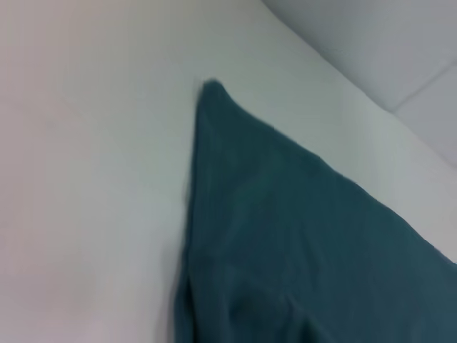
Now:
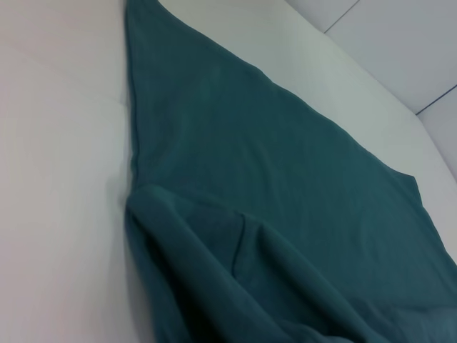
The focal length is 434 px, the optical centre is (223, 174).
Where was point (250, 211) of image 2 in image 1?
[293, 308]
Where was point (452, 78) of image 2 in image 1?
out of view
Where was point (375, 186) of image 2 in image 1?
[430, 279]
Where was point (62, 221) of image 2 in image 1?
[110, 319]
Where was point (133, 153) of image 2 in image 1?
[183, 245]
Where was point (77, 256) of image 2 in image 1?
out of view
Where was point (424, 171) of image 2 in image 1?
out of view
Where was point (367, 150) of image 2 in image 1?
[424, 237]
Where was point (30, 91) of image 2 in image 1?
[97, 185]
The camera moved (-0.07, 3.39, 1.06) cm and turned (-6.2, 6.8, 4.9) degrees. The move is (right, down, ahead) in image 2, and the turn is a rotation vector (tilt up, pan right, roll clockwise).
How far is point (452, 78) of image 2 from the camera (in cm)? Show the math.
Match in image 1: out of view, so can't triangulate
Estimated depth ≈ 102.8 cm
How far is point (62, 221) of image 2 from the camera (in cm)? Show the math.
Match in image 1: (110, 319)
Lens distortion: small
Without the rotation = (110, 319) rotated by (6.2, -6.8, -4.9) degrees = (69, 284)
Parallax in y = 284 - 221 = 63 px
Pixels from centre = 284 - 174 = 110 px
Depth = (focal length · move down - pixels from centre · move ahead) / parallax = (434 · 3.39 - 110 · 1.06) / 63 = (1471.26 - 116.6) / 63 = 1354.66 / 63 = 21.5 cm
